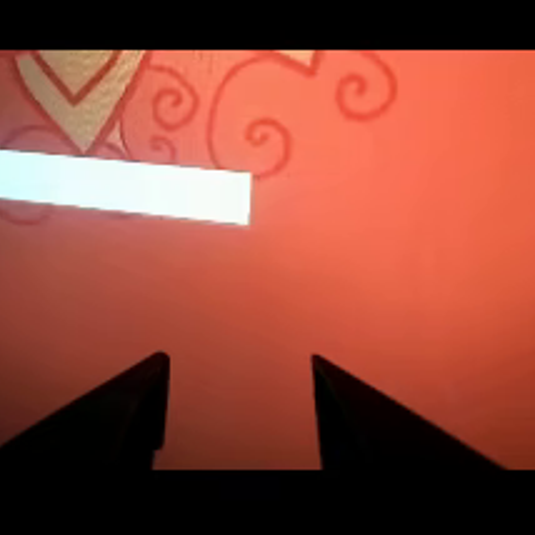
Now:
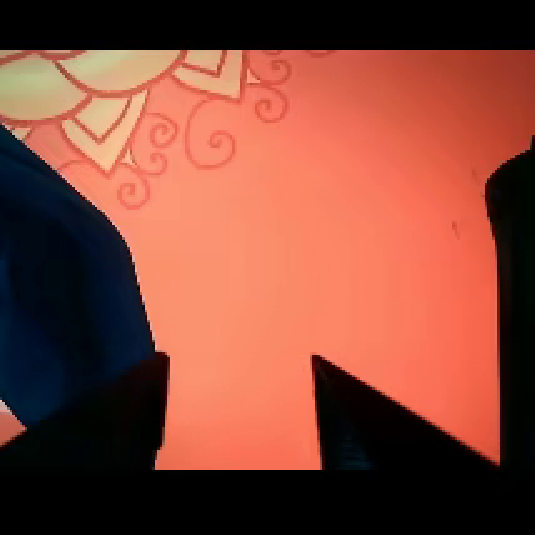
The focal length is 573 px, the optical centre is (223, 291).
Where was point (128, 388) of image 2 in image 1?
on the gripper
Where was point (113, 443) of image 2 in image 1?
on the gripper
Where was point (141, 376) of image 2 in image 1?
on the gripper
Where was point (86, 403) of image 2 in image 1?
on the gripper
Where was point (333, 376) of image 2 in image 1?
on the gripper
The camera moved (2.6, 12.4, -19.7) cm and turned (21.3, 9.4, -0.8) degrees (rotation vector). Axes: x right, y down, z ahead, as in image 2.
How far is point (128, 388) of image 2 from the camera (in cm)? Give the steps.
Same point in image 1: it moves with the camera, so can't triangulate
Depth ≈ 13.4 cm
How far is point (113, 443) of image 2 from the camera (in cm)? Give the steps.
Same point in image 1: it moves with the camera, so can't triangulate
Depth ≈ 11.2 cm
